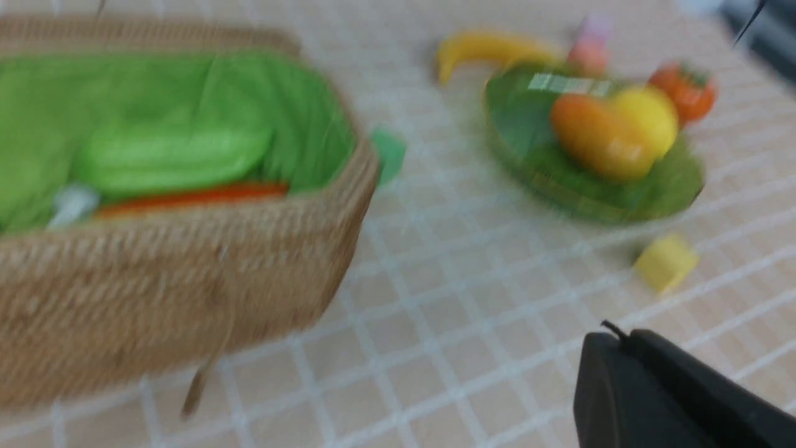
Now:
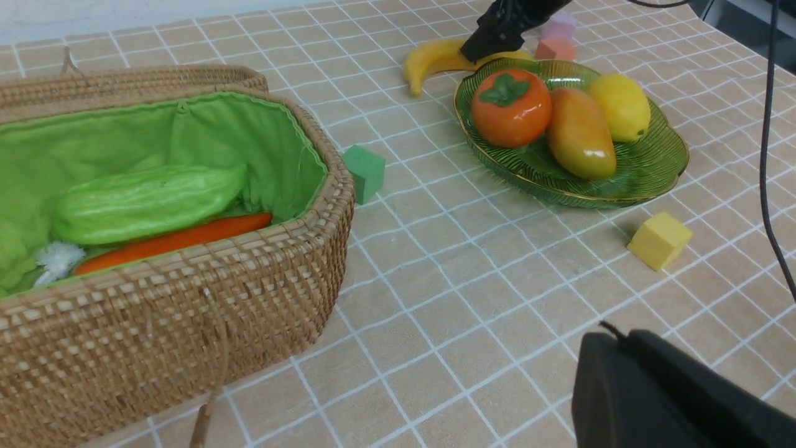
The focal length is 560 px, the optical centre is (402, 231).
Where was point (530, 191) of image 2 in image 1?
[545, 194]
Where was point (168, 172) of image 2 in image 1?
[194, 128]
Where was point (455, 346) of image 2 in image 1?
[454, 339]
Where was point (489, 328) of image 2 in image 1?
[487, 330]
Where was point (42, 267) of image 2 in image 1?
[57, 208]
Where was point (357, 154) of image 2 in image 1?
[382, 135]
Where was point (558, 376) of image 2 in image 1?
[551, 382]
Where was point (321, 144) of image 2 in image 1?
[352, 116]
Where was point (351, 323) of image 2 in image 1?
[352, 309]
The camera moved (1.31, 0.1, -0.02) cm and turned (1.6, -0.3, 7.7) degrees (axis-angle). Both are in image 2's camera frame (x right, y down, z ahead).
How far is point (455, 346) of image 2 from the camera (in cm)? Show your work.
In image 1: (454, 339)
Lens distortion: small
Without the rotation = (454, 339) rotated by (-1.6, 0.3, -7.7) degrees = (472, 347)
Disparity in x = 472 − 455 = 17 px
Pixels from centre = 472 − 402 = 70 px
Depth = (focal length × move right − pixels from centre × move ahead) ÷ disparity = (560 × 1.31 − 70 × (-0.02)) ÷ 17 = (733.6 − (-1.4)) ÷ 17 = 735 ÷ 17 = 43.2 cm
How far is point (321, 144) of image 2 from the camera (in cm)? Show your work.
In image 1: (352, 116)
Lens distortion: small
Without the rotation = (352, 116) rotated by (-1.6, 0.3, -7.7) degrees = (341, 140)
Disparity in x = 341 − 321 = 20 px
Pixels from centre = 341 − 402 = -61 px
Depth = (focal length × move right − pixels from centre × move ahead) ÷ disparity = (560 × 1.31 − (-61) × (-0.02)) ÷ 20 = (733.6 − 1.22) ÷ 20 = 732.38 ÷ 20 = 36.6 cm
